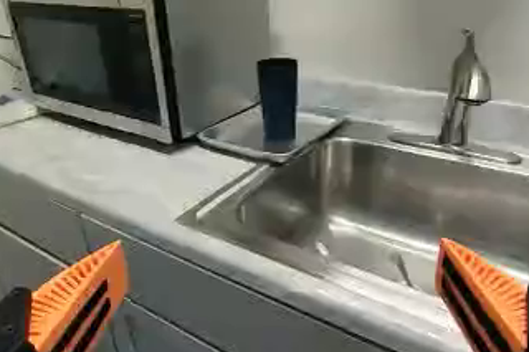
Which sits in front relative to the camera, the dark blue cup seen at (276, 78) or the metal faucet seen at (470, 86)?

The metal faucet.

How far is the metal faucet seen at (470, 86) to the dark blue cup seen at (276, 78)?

37cm.

